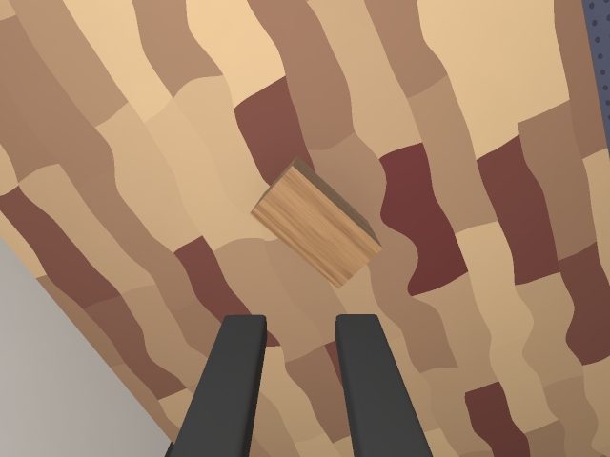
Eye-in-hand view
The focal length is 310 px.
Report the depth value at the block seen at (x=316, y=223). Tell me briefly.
Close to 8.3 inches.
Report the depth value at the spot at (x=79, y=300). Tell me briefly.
Close to 12.3 inches.
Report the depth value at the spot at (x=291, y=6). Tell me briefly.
Close to 8.9 inches.
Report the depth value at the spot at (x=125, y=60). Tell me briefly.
Close to 9.5 inches.
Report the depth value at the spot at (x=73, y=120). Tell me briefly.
Close to 10.1 inches.
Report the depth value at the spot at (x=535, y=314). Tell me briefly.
Close to 12.0 inches.
